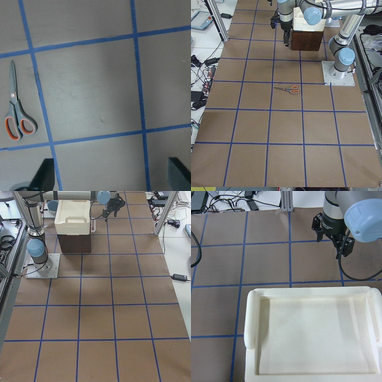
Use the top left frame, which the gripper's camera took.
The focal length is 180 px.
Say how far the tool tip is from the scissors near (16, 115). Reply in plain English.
The separation between the fingertips and the scissors near (16, 115) measures 36.5 centimeters.
